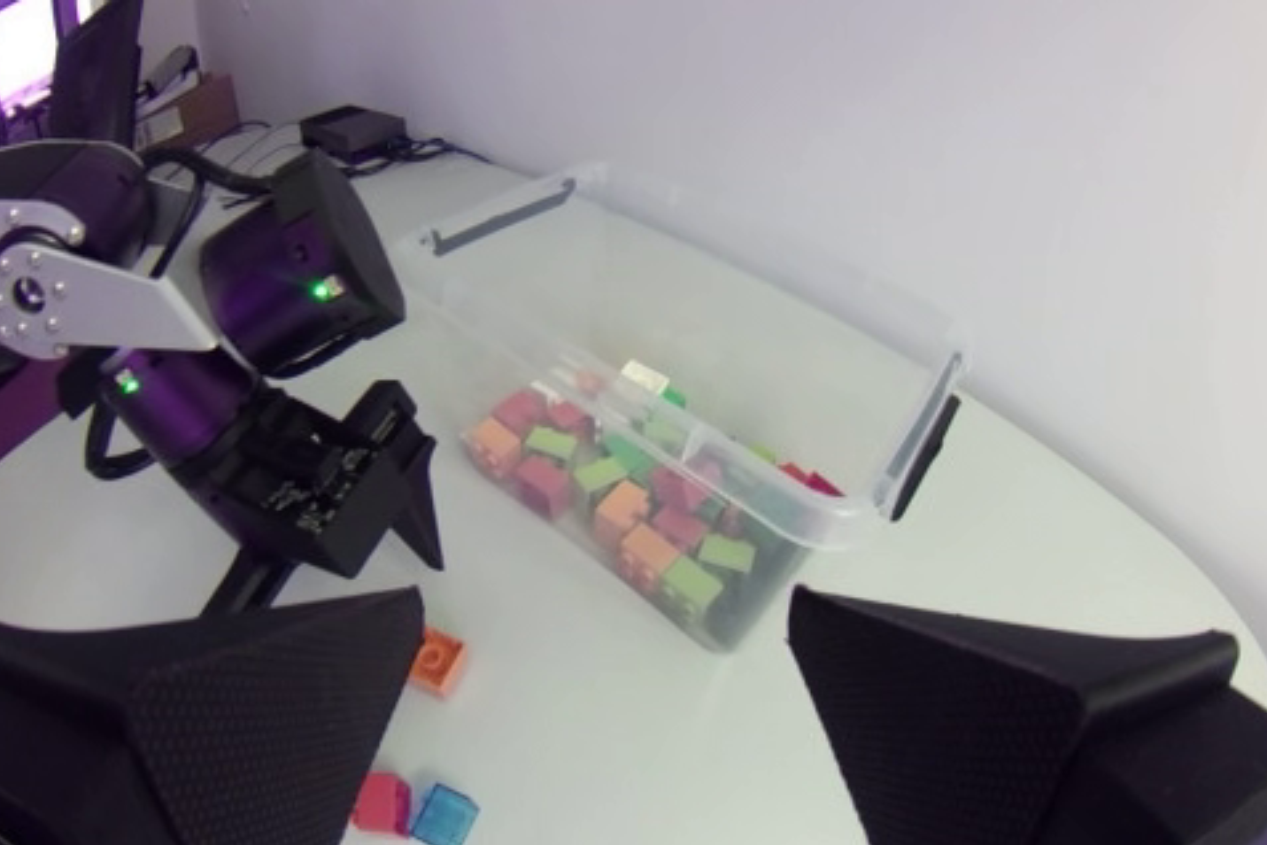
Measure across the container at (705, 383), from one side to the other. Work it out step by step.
True size ≈ 23.5 cm
Edges: (540, 519), (764, 226)
Size in the image = √((764 − 540)² + (519 − 226)²) = 369 px
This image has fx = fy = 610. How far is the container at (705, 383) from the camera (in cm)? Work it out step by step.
Distance from the camera = focal length × true size ÷ size in the image = 610 × 23.5 ÷ 369 = 38.8 cm
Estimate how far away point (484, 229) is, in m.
0.353
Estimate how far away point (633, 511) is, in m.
0.305
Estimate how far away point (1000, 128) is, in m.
0.384
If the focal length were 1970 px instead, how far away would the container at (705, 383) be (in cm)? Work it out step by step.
Distance from the camera = focal length × true size ÷ size in the image = 1970 × 23.5 ÷ 369 = 125.5 cm
